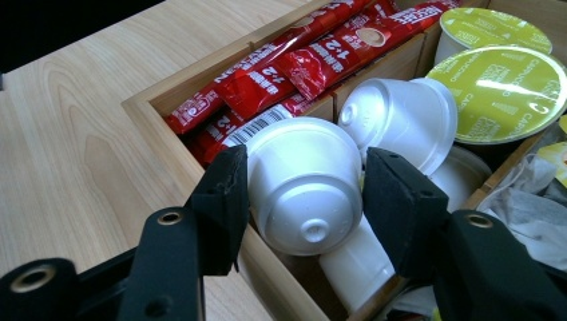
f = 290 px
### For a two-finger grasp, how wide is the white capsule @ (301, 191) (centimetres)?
approx. 3.4cm

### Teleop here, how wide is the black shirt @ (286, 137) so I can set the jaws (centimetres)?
not in this picture

